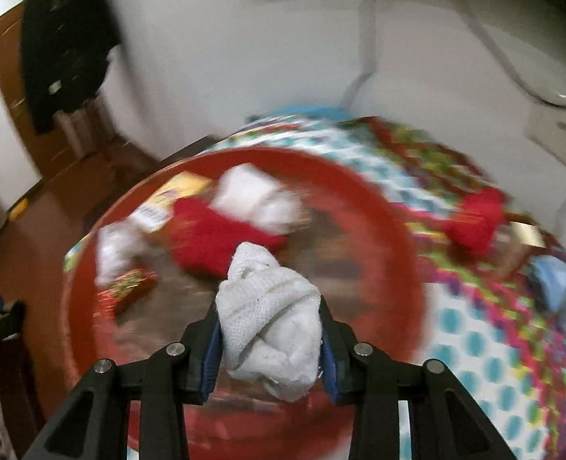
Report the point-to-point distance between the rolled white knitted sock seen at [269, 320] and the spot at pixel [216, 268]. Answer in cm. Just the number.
9.5
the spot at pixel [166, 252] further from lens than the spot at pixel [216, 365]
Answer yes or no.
Yes
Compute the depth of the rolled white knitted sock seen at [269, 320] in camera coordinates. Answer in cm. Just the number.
8.8
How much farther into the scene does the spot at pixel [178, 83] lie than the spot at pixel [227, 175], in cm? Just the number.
46.6
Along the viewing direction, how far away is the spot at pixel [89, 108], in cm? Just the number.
86.2
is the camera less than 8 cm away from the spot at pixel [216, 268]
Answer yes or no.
No
